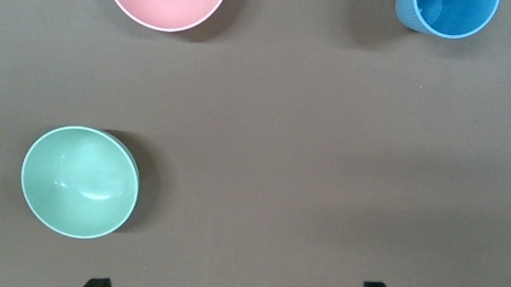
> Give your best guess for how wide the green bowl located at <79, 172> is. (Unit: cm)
13.0 centimeters
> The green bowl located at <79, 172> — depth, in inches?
21.1 inches
